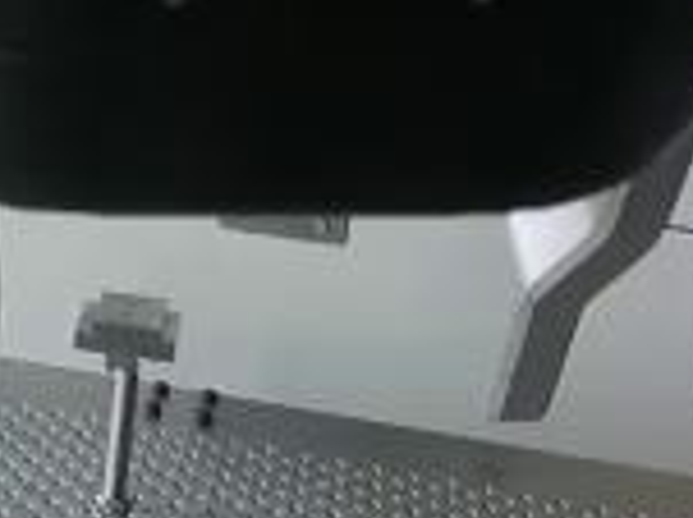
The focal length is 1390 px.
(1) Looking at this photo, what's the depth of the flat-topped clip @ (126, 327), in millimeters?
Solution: Approx. 604 millimeters
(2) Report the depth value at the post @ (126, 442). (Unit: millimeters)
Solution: Approx. 671 millimeters
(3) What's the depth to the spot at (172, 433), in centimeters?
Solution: Approx. 77.1 centimeters
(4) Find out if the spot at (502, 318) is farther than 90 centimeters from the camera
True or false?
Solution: True
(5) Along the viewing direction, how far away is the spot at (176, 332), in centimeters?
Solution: Approx. 62.1 centimeters
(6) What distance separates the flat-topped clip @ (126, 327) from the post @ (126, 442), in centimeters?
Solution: Approx. 9.0 centimeters
